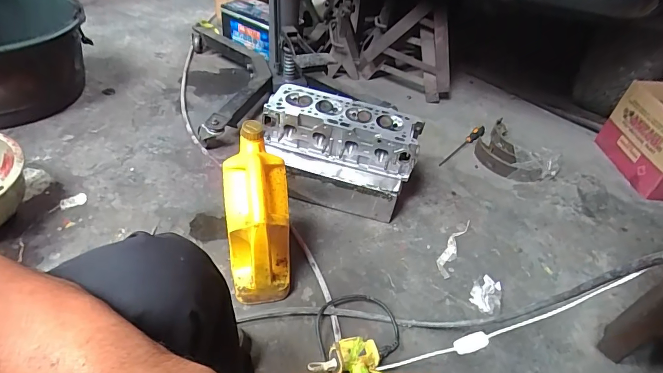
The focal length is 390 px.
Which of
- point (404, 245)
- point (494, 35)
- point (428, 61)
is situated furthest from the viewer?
point (428, 61)

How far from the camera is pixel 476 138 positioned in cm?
132.9

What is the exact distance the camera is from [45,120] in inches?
45.51

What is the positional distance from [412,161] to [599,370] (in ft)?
1.893

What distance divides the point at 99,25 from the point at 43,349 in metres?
1.889

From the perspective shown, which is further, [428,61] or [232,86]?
[428,61]

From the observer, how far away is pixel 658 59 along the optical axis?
117.6cm

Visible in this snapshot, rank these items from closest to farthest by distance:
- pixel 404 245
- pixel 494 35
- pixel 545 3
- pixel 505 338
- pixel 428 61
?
pixel 505 338 → pixel 404 245 → pixel 545 3 → pixel 494 35 → pixel 428 61

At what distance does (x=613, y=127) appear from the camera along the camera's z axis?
132.1 centimetres

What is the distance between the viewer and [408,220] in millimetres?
1051

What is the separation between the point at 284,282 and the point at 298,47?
0.807 metres

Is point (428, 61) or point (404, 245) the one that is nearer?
point (404, 245)

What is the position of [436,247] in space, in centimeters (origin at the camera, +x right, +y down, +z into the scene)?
(26.3, 15.4, 98.2)

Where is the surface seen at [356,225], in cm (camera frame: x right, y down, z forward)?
(6.6, 10.1, 101.5)

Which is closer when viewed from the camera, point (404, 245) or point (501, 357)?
point (501, 357)

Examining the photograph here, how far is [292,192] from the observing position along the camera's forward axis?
3.415ft

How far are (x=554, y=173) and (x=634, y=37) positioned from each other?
17.29 inches

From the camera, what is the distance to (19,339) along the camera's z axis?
0.216 meters

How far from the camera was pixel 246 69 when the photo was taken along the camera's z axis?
1451 mm

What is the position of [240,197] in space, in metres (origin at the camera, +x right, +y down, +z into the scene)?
(-0.167, 0.020, 0.722)

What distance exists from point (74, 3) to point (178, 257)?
1.324 metres

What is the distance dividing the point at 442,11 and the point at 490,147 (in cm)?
47.9

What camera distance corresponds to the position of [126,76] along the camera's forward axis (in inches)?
55.93
